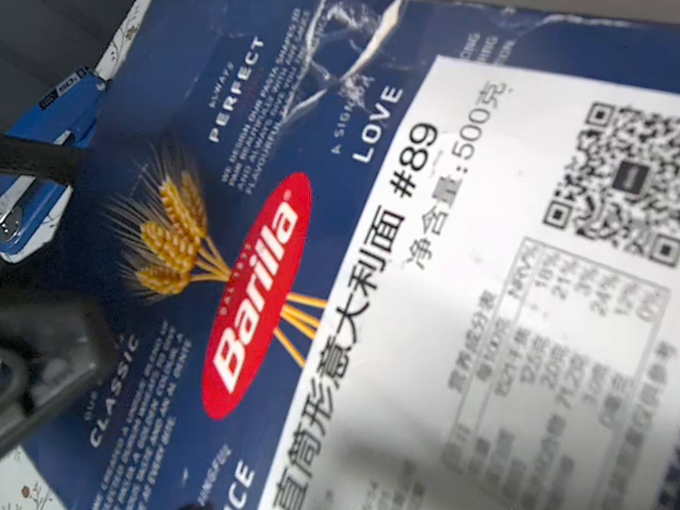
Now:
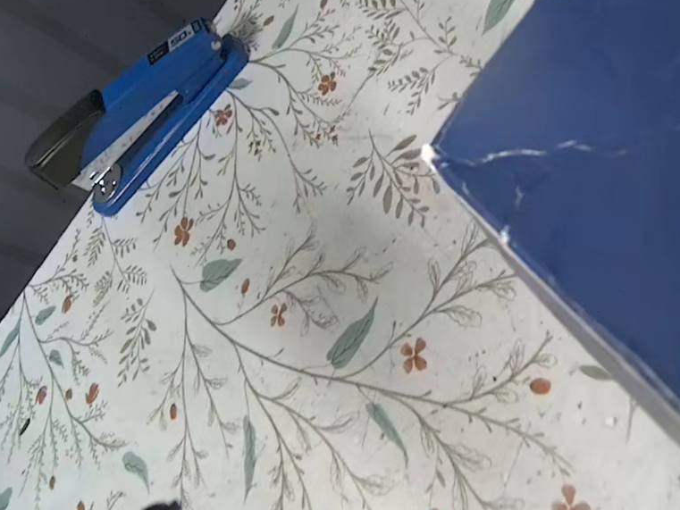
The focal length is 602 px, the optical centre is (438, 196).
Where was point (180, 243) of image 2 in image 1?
hidden
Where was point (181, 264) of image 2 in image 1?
hidden
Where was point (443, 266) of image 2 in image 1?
hidden
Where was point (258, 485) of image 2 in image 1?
hidden
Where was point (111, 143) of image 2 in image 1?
[12, 184]
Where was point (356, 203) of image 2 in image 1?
hidden
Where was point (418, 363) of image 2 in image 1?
hidden
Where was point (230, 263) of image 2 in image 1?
hidden
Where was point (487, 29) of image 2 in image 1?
hidden
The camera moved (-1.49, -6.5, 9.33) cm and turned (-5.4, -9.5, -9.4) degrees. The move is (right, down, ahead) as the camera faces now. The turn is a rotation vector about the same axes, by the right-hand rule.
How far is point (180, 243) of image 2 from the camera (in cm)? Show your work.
Same point in image 1: hidden, so can't triangulate
Depth by eye ~ 37.1 cm
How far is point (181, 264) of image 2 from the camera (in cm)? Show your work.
Same point in image 1: hidden, so can't triangulate
Depth by eye ~ 36.2 cm
